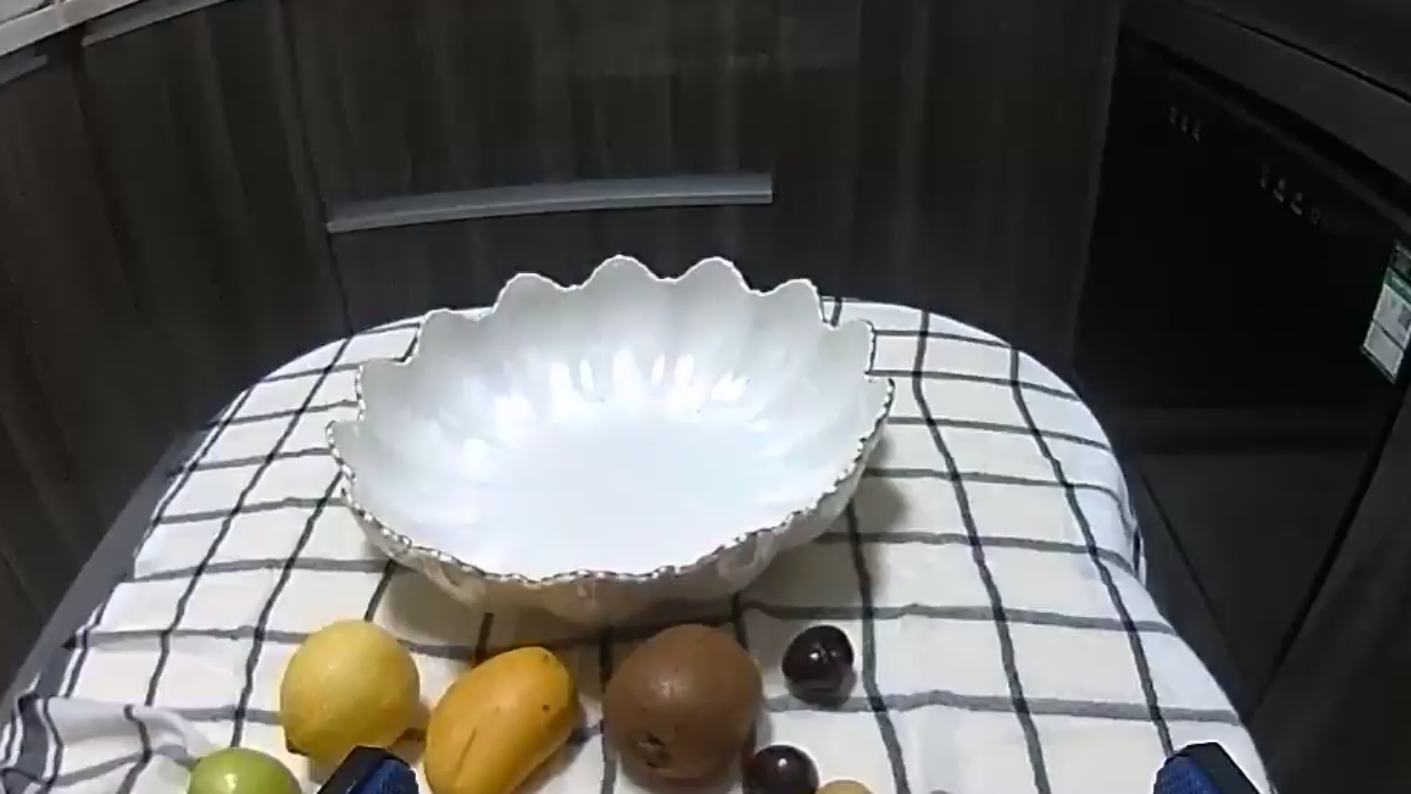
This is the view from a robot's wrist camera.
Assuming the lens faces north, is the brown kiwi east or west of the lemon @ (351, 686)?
east
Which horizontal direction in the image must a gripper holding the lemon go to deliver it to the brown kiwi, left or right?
right
